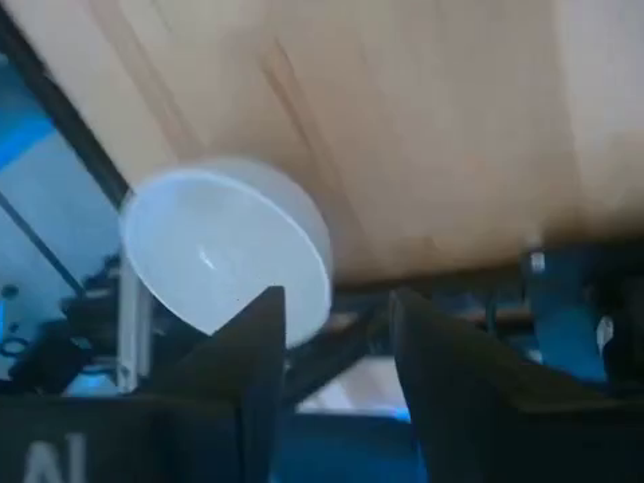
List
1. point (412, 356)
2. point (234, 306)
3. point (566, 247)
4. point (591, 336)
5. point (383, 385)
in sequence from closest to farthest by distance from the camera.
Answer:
point (412, 356) < point (566, 247) < point (591, 336) < point (234, 306) < point (383, 385)

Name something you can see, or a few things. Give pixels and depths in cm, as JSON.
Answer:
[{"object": "cup", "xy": [216, 248], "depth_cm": 33.6}]

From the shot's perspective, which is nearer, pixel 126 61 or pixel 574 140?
pixel 574 140

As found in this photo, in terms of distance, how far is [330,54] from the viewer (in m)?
0.25

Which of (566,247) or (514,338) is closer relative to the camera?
(566,247)

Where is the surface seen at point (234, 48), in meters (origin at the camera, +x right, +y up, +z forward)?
(-0.055, 0.120, 0.268)

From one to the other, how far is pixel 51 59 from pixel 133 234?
0.15m

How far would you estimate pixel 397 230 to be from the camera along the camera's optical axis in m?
0.32

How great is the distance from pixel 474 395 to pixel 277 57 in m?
0.24

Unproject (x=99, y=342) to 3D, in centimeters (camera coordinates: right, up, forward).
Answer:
(-26.7, -12.1, 50.9)

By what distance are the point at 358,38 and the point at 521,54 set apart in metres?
0.09

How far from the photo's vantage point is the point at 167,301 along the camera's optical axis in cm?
33.2

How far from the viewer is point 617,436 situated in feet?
0.14

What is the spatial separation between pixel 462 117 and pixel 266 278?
177 mm

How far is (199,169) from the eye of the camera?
24.9 centimetres

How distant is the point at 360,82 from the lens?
0.26 meters

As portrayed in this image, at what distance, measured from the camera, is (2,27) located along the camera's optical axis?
301 millimetres

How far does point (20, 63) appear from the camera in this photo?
0.31 m
